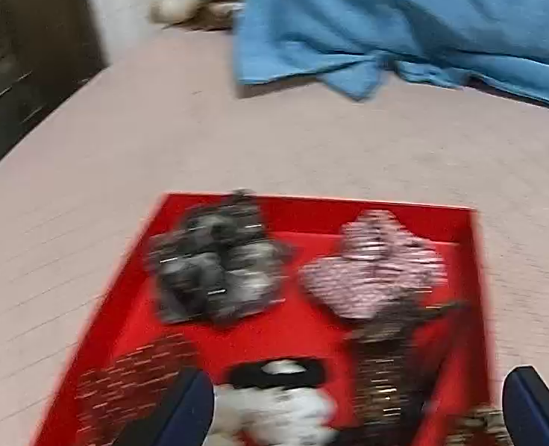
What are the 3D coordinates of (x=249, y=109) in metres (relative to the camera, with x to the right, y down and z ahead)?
(-0.031, -0.131, 0.520)

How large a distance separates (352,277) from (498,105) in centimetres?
34.1

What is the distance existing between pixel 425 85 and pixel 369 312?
38.0cm

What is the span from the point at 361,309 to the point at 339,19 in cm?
43.0

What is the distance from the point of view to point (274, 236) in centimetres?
34.6

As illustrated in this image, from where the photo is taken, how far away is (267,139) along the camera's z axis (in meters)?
0.466

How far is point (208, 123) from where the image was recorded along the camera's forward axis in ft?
1.682

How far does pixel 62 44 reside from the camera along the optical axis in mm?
989

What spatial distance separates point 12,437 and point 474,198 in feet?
1.304

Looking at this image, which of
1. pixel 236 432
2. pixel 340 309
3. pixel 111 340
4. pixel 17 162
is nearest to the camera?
pixel 236 432

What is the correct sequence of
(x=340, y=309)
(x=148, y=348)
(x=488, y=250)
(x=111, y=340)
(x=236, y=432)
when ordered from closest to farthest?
(x=236, y=432) < (x=148, y=348) < (x=340, y=309) < (x=111, y=340) < (x=488, y=250)

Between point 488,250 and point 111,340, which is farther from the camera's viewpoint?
point 488,250

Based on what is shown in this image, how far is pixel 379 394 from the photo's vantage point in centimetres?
20.8

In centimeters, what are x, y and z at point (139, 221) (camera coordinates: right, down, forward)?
(-12.0, -0.3, 39.6)

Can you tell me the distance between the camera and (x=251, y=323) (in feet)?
0.939

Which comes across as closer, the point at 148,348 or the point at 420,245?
the point at 148,348

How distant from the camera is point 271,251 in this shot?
0.296m

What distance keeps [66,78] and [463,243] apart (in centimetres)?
105.7

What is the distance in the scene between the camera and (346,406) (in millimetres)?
234

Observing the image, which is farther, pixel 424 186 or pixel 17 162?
pixel 17 162

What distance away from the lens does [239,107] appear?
529 mm

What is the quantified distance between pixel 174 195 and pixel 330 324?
0.523 ft

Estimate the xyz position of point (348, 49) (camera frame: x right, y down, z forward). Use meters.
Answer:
(0.089, -0.224, 0.555)
